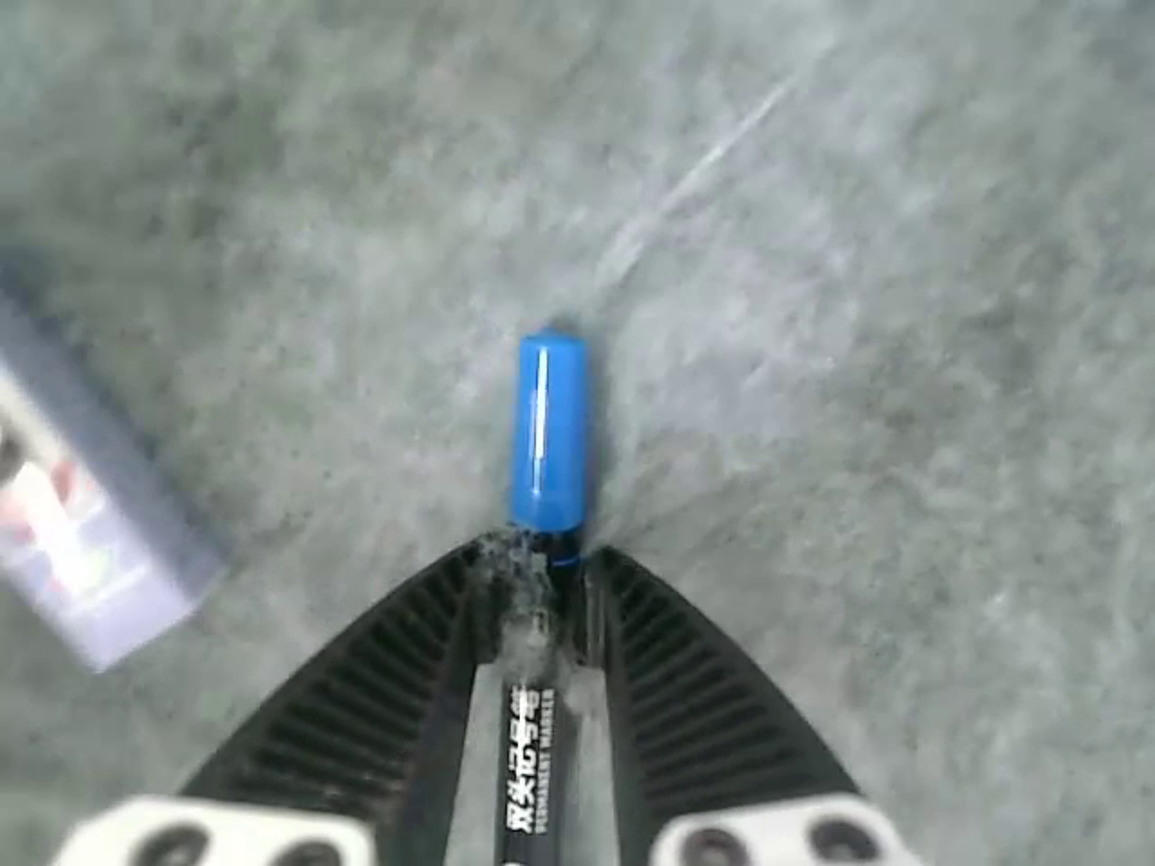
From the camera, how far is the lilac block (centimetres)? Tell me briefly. The lilac block sits 11.7 cm from the camera.
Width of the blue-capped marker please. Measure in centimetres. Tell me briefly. The width of the blue-capped marker is 1.2 cm.
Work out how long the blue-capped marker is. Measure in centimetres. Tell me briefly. Physically, the blue-capped marker is about 3.2 cm in length.
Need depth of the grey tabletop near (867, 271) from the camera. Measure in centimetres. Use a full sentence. The camera's distance to the grey tabletop comes out to 13.2 cm.
